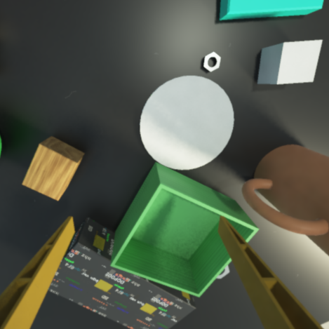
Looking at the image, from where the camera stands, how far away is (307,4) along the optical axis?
0.16 m

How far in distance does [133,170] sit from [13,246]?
178 mm

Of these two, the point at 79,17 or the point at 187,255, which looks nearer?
the point at 79,17

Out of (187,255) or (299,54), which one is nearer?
(299,54)

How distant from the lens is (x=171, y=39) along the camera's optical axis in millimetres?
174

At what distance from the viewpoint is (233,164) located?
0.741ft

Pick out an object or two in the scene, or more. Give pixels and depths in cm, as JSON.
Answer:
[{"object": "nut", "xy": [216, 61], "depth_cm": 18.1}, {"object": "coaster", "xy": [187, 122], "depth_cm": 19.8}, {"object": "block", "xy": [53, 167], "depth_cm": 17.3}, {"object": "mug", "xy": [319, 199], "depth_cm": 15.9}, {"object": "box", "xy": [115, 286], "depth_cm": 21.6}, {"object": "tray", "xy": [176, 232], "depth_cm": 24.8}]

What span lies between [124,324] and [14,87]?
0.28 meters

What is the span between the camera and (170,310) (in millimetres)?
240

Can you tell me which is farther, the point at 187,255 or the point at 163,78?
the point at 187,255

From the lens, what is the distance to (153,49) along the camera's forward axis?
0.17 m

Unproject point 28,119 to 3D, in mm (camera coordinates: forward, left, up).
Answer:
(182, 128, 43)

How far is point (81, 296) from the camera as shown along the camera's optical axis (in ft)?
0.71

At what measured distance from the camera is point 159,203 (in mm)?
230

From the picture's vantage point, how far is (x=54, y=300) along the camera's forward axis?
10.76 inches

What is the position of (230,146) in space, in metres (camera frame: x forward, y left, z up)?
(0.217, -0.067, 0.019)

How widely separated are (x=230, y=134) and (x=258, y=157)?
0.144 ft

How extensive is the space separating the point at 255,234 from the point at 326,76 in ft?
0.60
